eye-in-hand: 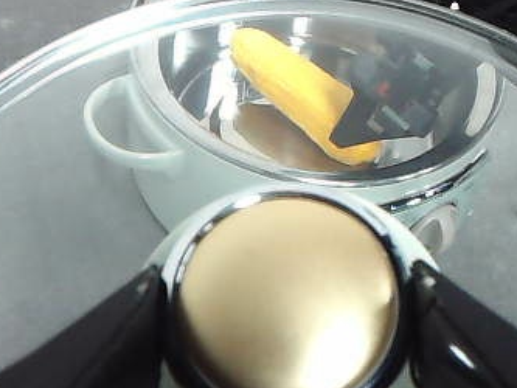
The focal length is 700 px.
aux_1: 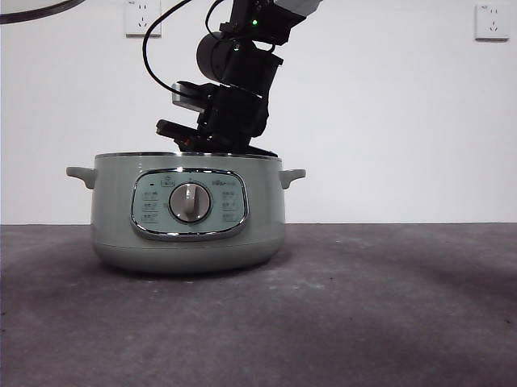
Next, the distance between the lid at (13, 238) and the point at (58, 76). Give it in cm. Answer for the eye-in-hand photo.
31.0 centimetres.
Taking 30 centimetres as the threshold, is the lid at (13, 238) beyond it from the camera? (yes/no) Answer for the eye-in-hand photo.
Yes.
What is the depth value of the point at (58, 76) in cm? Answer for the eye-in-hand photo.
20.1 centimetres.
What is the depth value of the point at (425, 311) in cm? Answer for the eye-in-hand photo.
11.3 centimetres.
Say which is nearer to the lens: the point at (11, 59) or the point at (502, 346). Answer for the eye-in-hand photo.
The point at (502, 346).
